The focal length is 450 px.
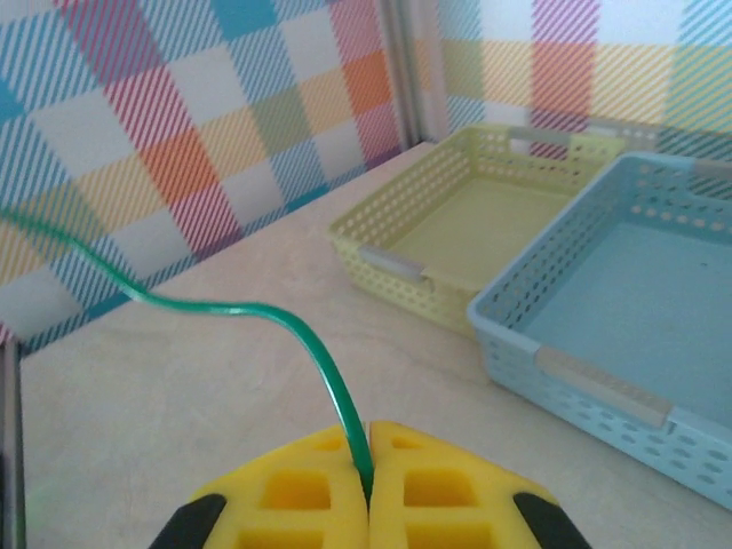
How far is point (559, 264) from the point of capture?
430mm

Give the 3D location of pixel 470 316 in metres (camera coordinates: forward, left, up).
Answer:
(0.338, -0.083, -0.030)

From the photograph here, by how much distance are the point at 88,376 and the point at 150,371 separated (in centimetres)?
8.3

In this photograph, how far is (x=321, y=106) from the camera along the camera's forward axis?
742mm

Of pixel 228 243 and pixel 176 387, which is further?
pixel 228 243

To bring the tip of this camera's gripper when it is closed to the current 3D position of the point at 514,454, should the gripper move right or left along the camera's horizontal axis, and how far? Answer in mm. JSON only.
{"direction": "right", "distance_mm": 113}

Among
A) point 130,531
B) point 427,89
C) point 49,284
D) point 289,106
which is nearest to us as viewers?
point 130,531

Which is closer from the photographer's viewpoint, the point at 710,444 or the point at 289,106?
the point at 710,444

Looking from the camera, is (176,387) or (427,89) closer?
(176,387)

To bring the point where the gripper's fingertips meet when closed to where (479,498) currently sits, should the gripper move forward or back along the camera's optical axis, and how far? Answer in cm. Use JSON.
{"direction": "back", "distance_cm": 3.1}

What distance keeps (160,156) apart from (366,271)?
0.36 meters

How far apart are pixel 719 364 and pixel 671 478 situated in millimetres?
114

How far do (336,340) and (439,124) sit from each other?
0.51m

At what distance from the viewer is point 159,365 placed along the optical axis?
0.50 m

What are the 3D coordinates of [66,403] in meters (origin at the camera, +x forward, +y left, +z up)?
(0.490, 0.323, -0.140)

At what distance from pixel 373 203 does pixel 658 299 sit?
30.5 cm

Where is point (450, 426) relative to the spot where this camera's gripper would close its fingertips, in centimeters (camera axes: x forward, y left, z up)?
(27.2, -7.1, -8.7)

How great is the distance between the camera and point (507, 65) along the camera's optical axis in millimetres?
630

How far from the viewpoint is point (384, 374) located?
1.382ft

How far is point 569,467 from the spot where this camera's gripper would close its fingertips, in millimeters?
287

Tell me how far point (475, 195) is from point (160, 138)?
0.44 m

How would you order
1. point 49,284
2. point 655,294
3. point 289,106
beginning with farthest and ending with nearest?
1. point 289,106
2. point 49,284
3. point 655,294

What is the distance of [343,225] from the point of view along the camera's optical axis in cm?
50.6

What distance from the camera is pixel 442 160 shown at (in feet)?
1.95

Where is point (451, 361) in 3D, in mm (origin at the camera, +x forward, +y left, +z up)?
(414, -83, -79)

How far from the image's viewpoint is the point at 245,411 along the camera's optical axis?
0.42 meters

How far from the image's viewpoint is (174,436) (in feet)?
1.38
